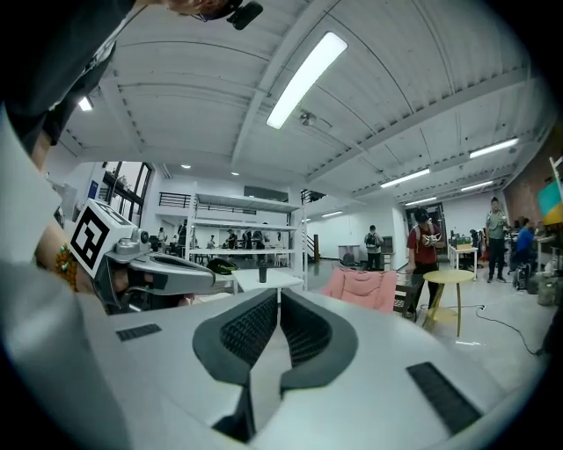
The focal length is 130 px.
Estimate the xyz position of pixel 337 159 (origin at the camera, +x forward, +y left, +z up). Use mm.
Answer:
(2649, -1278, 1380)

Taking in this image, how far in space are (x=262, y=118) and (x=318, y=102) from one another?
2.836 feet

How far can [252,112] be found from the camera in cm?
152.2

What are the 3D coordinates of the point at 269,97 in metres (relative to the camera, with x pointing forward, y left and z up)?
(1.425, 0.129, 1.688)

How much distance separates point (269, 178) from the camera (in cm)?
321.6

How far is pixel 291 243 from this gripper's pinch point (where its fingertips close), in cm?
300.3

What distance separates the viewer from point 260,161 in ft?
9.700

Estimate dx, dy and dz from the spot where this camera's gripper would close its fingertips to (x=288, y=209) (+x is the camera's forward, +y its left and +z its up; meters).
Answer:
(2.756, -0.217, 0.325)

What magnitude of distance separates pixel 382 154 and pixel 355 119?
4.093 ft

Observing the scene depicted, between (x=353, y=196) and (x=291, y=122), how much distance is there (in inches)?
141.43

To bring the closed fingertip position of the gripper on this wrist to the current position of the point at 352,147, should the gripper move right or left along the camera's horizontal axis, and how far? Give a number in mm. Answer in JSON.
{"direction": "right", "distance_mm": 1479}

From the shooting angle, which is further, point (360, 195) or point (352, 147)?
point (360, 195)

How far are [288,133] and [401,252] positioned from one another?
18.457 ft

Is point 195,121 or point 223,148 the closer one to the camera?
point 195,121

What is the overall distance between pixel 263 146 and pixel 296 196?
1.477 metres

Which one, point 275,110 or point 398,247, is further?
point 398,247

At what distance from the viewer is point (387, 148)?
6.892 feet

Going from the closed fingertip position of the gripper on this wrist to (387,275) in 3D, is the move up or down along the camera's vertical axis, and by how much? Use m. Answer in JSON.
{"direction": "down", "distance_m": 0.413}

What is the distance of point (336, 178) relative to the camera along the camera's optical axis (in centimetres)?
361.3

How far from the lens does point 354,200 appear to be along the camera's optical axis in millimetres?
4461

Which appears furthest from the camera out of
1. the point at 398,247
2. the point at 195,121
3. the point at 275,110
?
the point at 398,247

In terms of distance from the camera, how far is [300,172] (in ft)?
11.291

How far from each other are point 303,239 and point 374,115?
2.564 meters

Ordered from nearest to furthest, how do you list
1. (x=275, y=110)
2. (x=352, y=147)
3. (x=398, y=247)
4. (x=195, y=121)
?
(x=275, y=110)
(x=195, y=121)
(x=352, y=147)
(x=398, y=247)

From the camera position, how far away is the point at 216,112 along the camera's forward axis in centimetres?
159.8

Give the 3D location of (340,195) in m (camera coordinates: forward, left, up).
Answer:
(4.169, -2.048, 0.888)

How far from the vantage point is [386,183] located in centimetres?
271.3
